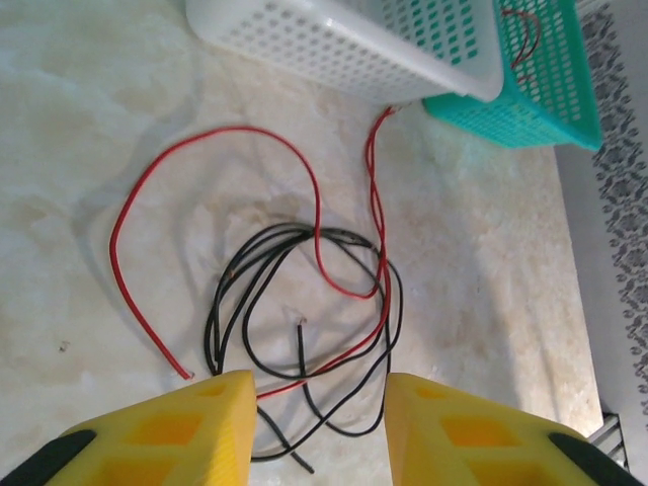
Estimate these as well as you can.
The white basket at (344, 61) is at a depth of 10.8 inches.
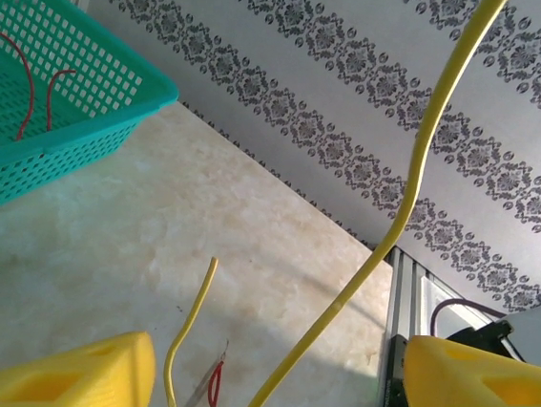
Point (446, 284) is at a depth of 26.5 inches.
